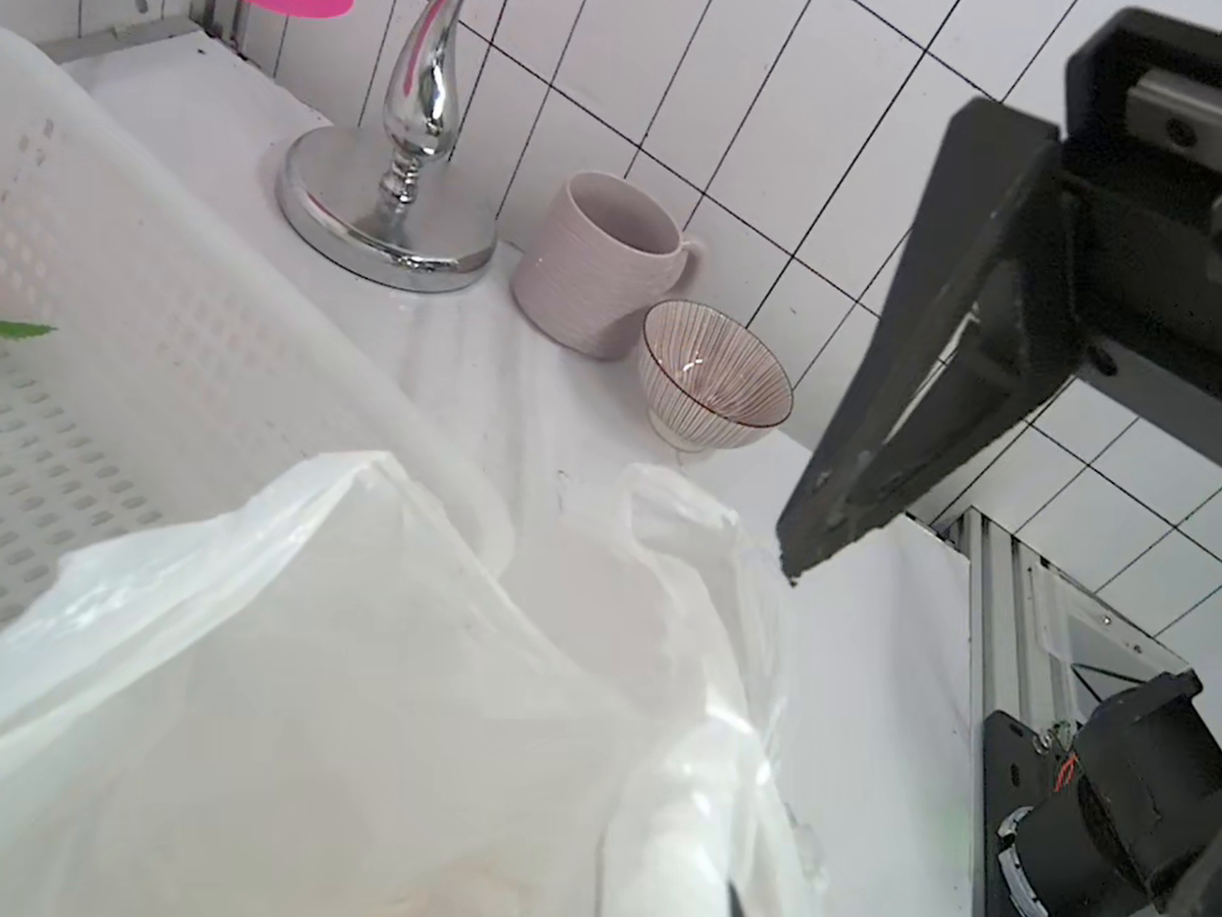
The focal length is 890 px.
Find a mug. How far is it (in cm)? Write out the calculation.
Location: (606, 257)
Endpoints: (546, 332), (651, 197)
Apparent size = √((651 - 546)² + (332 - 197)²) = 171 px
Physical size ≈ 12.2 cm
Depth = focal length × physical size / apparent size = 890 × 12.2 / 171 = 63.5 cm
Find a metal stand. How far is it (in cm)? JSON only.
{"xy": [376, 206], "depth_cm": 59.5}
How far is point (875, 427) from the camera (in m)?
0.155
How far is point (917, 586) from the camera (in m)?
0.630
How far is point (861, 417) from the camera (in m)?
0.154
